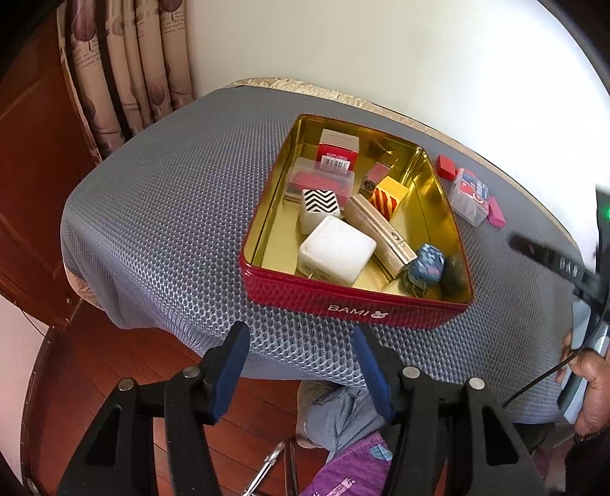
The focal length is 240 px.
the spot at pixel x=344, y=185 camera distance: 0.232 meters
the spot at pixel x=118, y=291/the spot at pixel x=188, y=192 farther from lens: the spot at pixel x=118, y=291
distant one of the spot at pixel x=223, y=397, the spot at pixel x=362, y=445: the spot at pixel x=362, y=445
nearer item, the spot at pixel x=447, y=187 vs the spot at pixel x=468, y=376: the spot at pixel x=468, y=376
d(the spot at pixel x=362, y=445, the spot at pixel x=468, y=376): 0.122 meters
